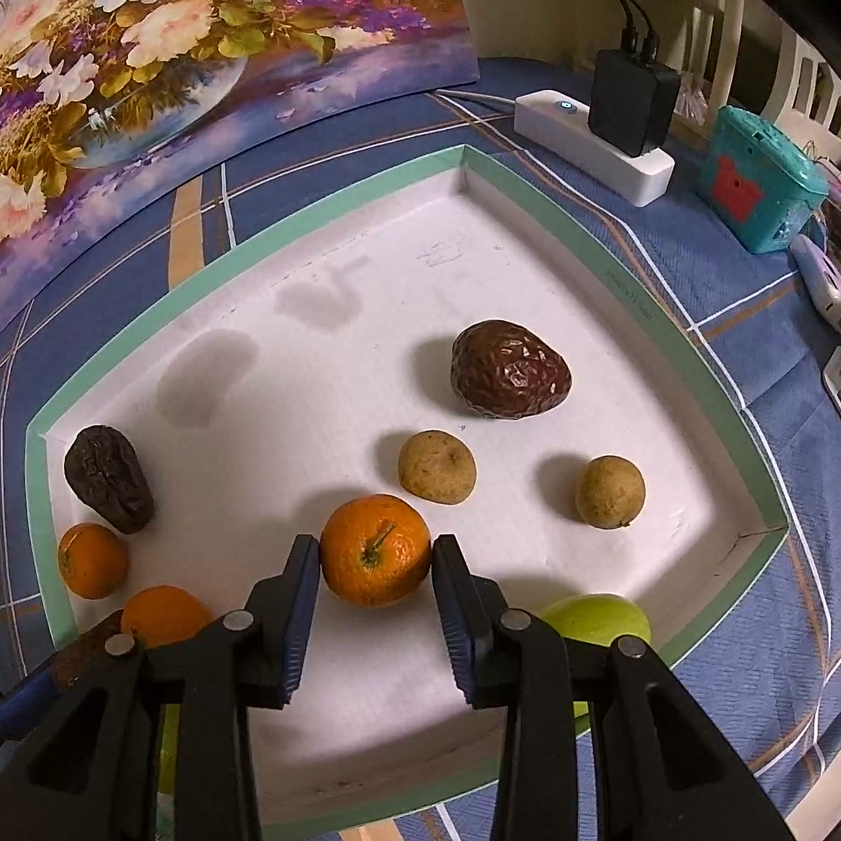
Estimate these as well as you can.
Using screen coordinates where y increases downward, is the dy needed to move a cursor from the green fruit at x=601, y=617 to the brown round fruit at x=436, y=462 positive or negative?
negative

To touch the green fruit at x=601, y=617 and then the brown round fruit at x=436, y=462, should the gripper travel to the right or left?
left

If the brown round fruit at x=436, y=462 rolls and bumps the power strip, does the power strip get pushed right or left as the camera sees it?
right

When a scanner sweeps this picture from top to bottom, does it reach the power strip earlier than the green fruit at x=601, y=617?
yes

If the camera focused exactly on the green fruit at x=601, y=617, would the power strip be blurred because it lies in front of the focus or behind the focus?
behind the focus

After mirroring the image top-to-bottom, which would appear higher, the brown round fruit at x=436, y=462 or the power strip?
the brown round fruit

